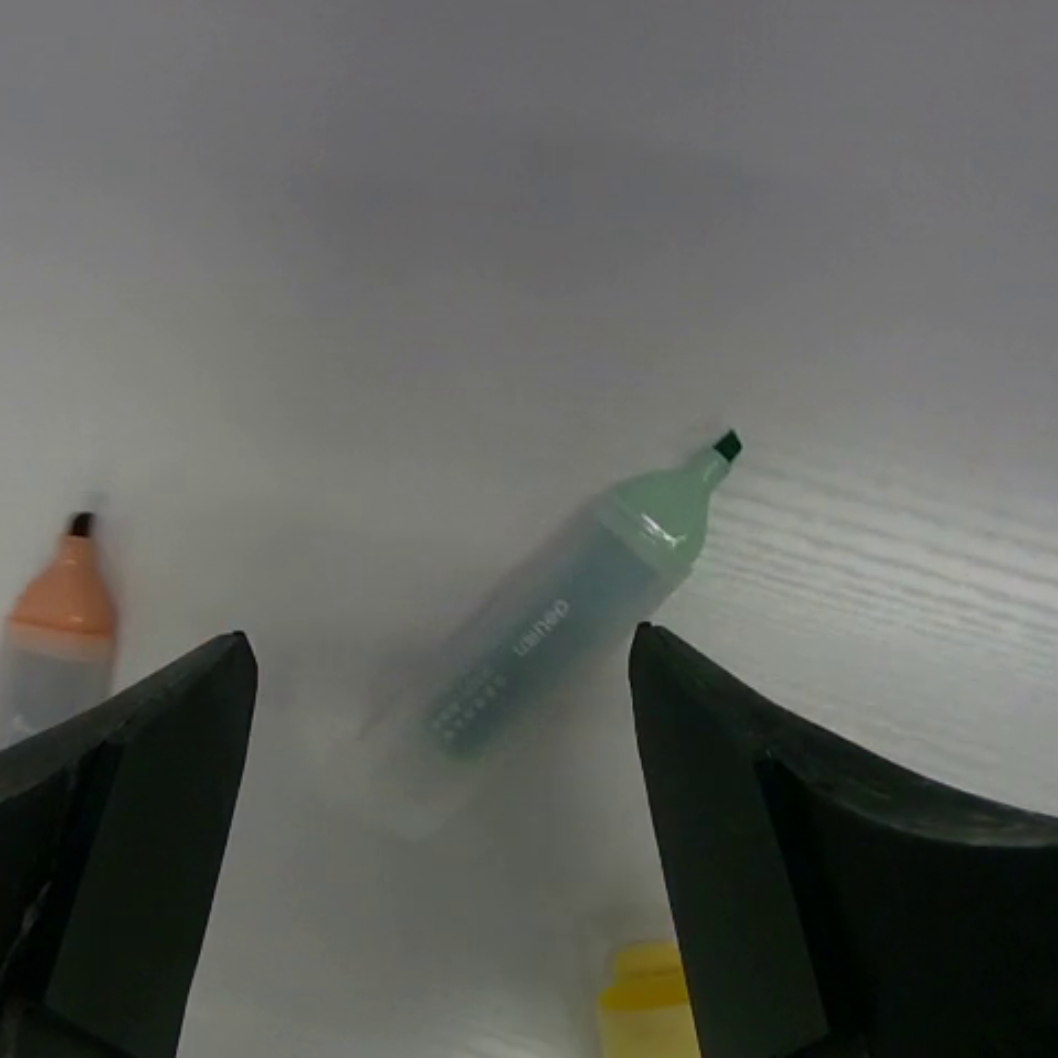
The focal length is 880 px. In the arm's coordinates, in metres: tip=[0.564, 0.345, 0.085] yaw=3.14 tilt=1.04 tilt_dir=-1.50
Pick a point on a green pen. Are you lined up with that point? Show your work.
Green pen: pixel (567, 607)
Going straight down, the gripper lands at: (471, 654)
Error right in the image ≈ 0.021 m
Error up in the image ≈ 0.010 m
Image right, in the arm's axes = (cos(yaw), sin(yaw)) = (cos(3.14), sin(3.14)) = (-1.000, 0.002)
Image up, in the arm's axes = (-sin(yaw), cos(yaw)) = (-0.002, -1.000)
Move = error right · image right + error up · image up = 0.021 · (-1.000, 0.002) + 0.010 · (-0.002, -1.000) = (-0.021, -0.010) m
Target = tip + move = (0.564, 0.345) + (-0.021, -0.010) = (0.543, 0.335) m
Length of the move = √((-0.021)² + (-0.010)²) = 0.023 m
Lined up (within 0.02 m)? 0.023 ≥ 0.02, so no
